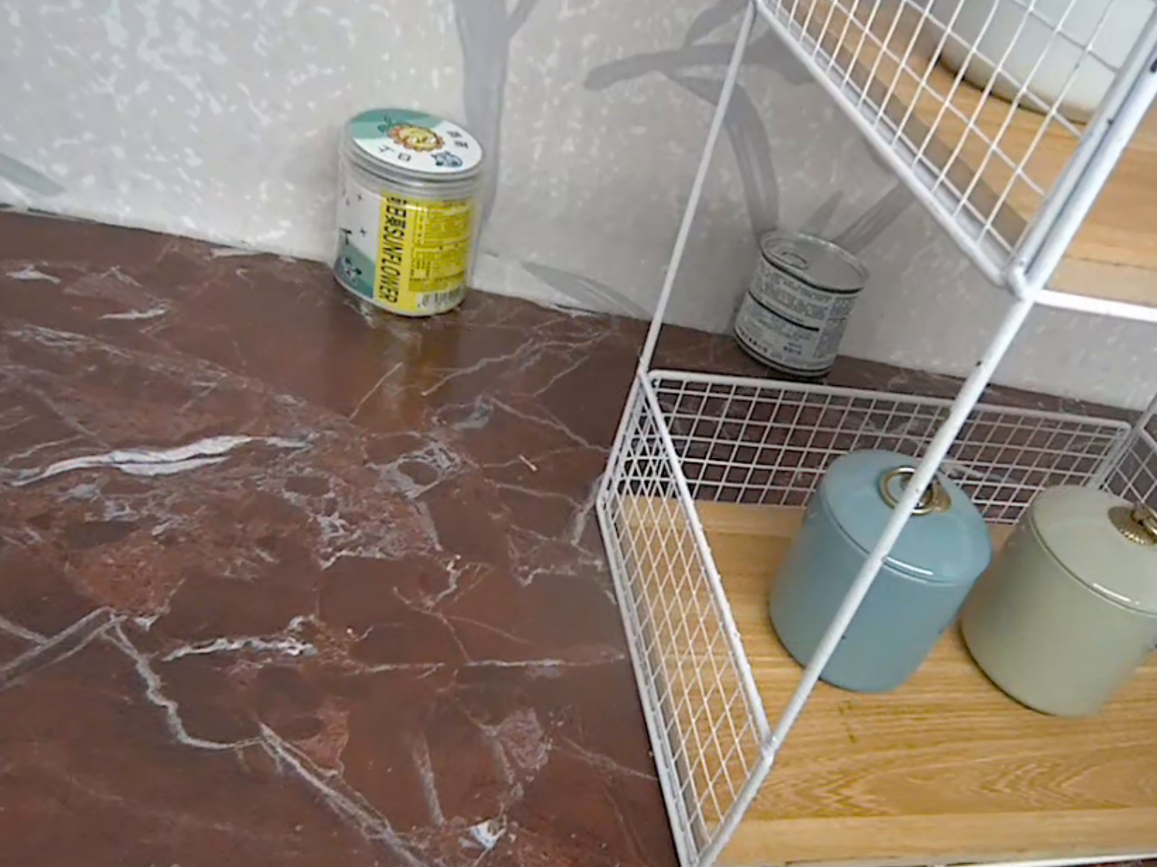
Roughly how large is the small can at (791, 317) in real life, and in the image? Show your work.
Actual size ≈ 9.0 cm
Opposite edges: (772, 368), (821, 239)
Size in the image = √((821 - 772)² + (368 - 239)²) = 138 px
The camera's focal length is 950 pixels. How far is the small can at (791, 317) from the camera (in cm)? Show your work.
Depth = focal length × actual size / size in the image = 950 × 9.0 / 138 = 62.0 cm
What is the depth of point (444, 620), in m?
0.413
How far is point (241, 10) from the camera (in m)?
0.529
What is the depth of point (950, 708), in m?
0.440
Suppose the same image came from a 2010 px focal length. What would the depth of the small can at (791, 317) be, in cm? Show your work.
Depth = focal length × actual size / size in the image = 2010 × 9.0 / 138 = 131.1 cm
